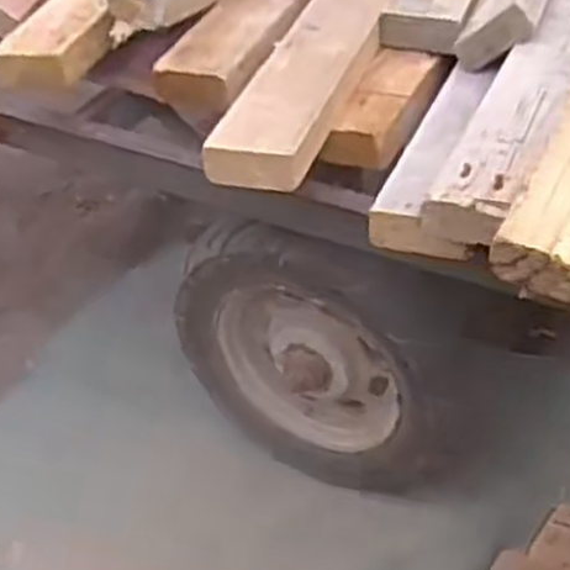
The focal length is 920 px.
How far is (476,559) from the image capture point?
3.626 ft

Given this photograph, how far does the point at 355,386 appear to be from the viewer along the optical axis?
116.5 centimetres

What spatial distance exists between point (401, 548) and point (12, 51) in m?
0.74

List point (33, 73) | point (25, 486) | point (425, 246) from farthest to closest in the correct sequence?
point (25, 486), point (33, 73), point (425, 246)

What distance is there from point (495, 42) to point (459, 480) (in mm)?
524

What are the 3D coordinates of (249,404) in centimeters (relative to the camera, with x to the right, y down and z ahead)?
(-4.8, 16.5, 126.0)

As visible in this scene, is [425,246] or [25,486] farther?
[25,486]

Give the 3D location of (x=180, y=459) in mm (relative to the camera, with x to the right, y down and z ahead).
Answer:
(-146, 245, 1270)

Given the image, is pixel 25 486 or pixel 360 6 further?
pixel 25 486

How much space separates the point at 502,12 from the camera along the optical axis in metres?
0.94

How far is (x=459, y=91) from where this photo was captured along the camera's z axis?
97.5 centimetres

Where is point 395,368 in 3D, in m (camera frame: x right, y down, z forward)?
(0.128, 0.098, 1.060)

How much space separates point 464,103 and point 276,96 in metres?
0.20

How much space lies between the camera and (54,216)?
5.711 ft

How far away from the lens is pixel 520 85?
891 millimetres

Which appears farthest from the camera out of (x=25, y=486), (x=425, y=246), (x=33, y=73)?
(x=25, y=486)

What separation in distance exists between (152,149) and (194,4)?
0.17 metres

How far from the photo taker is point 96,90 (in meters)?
1.10

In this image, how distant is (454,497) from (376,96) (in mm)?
505

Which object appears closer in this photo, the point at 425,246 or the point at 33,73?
the point at 425,246

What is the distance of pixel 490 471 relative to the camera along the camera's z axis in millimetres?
1163

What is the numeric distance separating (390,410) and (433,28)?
1.489 feet

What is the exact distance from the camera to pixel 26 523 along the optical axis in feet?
4.07
